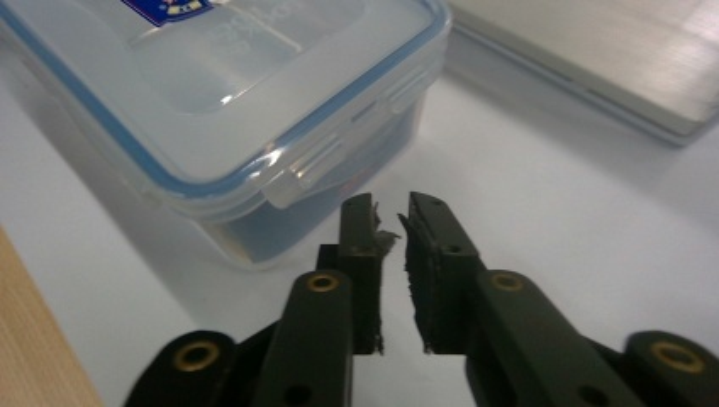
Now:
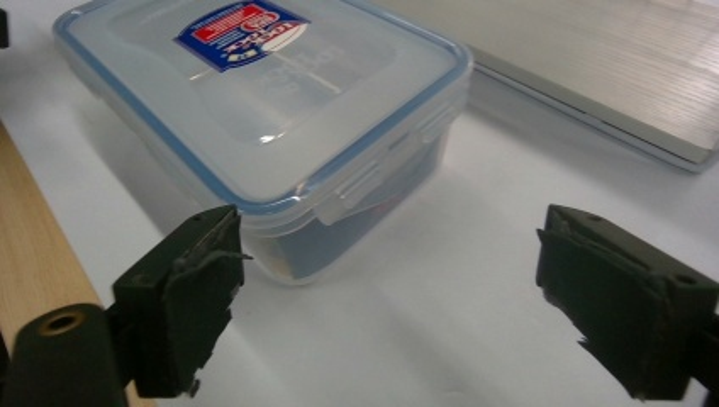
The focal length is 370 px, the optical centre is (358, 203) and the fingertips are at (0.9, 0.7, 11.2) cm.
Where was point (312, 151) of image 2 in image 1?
[263, 122]
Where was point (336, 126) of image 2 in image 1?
[294, 92]
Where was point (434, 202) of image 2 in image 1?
[409, 176]
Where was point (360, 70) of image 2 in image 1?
[325, 25]
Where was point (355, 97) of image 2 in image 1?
[318, 57]
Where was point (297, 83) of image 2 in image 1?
[248, 42]
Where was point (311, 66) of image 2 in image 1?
[267, 21]
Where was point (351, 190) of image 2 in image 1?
[309, 168]
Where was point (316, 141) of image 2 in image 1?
[268, 111]
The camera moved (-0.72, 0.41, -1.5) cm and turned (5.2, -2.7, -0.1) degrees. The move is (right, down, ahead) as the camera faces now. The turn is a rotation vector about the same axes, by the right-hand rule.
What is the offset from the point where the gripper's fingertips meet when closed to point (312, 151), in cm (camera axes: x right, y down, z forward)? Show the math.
Match in image 1: (263, 122)
Lens distortion: small
Corrected for the turn = (263, 122) rotated by (-5.2, 2.7, 0.1) degrees = (283, 157)
Shift in x = 283 - 312 = -29 px
Pixels from centre = 283 - 358 = -75 px
Depth = (focal length * move right - pixels from centre * move ahead) / shift = (370 * (-0.72) - (-75) * (-1.5)) / (-29) = (-266.4 - 112.5) / (-29) = -378.9 / (-29) = 13.1 cm
Right of the camera = (x - centre x) * depth / focal length = (312 - 358) * 13.1 / 370 = -1.6 cm
Down from the camera = (y - centre y) * depth / focal length = (151 - 203) * 13.1 / 370 = -1.8 cm
Offset = (right, down, depth) - fingertips = (-1.6, -1.8, 13.1) - (0.9, 0.7, 11.2) = (-2.5, -2.5, 1.9) cm
If I closed now, would that point be between the fingertips? no
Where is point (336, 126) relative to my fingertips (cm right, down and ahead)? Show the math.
Match in image 1: (294, 92)
Lens distortion: small
Corrected for the turn = (294, 92) rotated by (-5.2, 2.7, 0.1) degrees = (313, 128)
Shift in x = 313 - 336 = -23 px
Pixels from centre = 313 - 358 = -45 px
Depth = (focal length * move right - pixels from centre * move ahead) / shift = (370 * (-0.72) - (-45) * (-1.5)) / (-23) = (-266.4 - 67.5) / (-23) = -333.9 / (-23) = 14.5 cm
Right of the camera = (x - centre x) * depth / focal length = (336 - 358) * 14.5 / 370 = -0.9 cm
Down from the camera = (y - centre y) * depth / focal length = (126 - 203) * 14.5 / 370 = -3.0 cm
Offset = (right, down, depth) - fingertips = (-0.9, -3.0, 14.5) - (0.9, 0.7, 11.2) = (-1.8, -3.7, 3.3) cm
If I closed now, would that point be between the fingertips? no
